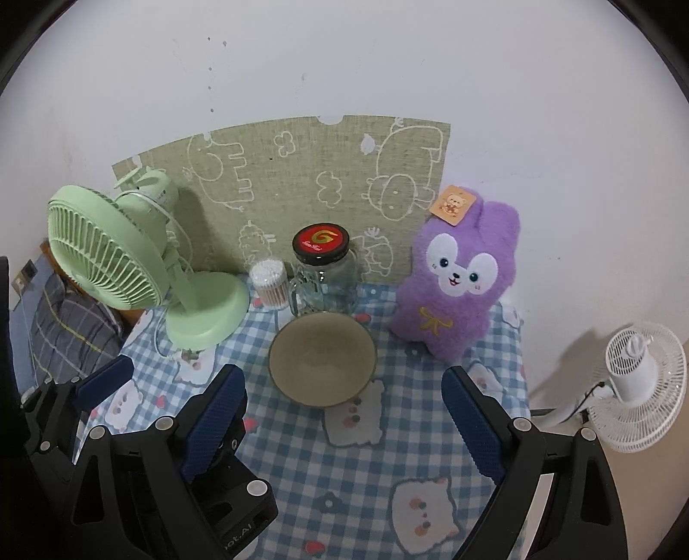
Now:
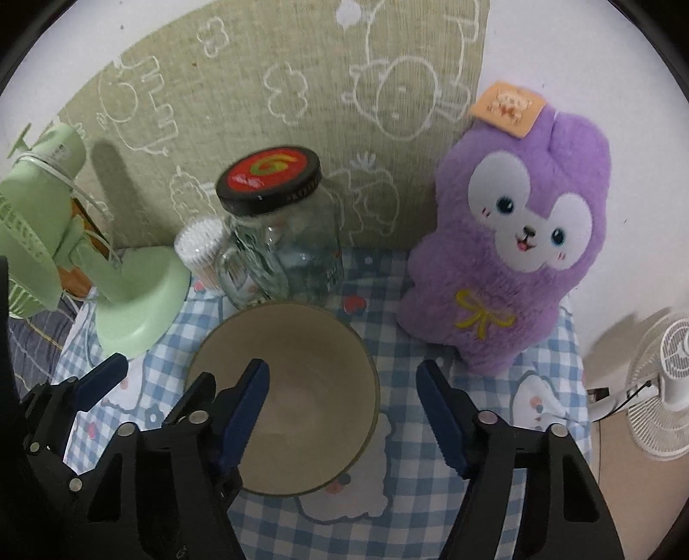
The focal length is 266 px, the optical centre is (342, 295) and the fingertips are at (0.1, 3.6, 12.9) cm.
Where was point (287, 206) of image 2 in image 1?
[333, 262]
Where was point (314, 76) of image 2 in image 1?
[346, 181]
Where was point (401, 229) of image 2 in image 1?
[394, 272]
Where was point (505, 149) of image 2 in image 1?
[445, 232]
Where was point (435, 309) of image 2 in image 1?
[409, 318]
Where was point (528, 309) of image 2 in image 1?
[459, 317]
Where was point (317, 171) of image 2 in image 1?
[348, 242]
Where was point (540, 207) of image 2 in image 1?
[463, 262]
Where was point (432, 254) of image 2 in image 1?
[408, 288]
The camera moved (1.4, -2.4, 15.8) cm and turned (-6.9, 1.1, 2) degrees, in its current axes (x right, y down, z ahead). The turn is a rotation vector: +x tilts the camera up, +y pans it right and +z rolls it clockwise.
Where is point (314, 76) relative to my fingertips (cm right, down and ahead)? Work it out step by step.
Same point in image 1: (346, 181)
Lens distortion: too large to triangulate
Depth by eye ≈ 14.5 cm
Right of the camera ≈ -2.1 cm
Down from the camera ≈ -16.1 cm
From the fingertips = (right, down, depth) - fingertips = (-2.1, -16.1, 14.5) - (0.1, 3.6, 12.9) = (-2.2, -19.7, 1.6) cm
Between the fingers? no
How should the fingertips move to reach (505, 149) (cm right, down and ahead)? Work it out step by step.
Same point in image 1: (445, 232)
Lens distortion: too large to triangulate
Depth by eye ≈ 11.9 cm
Right of the camera ≈ 9.7 cm
Down from the camera ≈ -8.7 cm
From the fingertips = (right, down, depth) - fingertips = (9.7, -8.7, 11.9) - (0.1, 3.6, 12.9) = (9.6, -12.3, -1.0) cm
Between the fingers? no
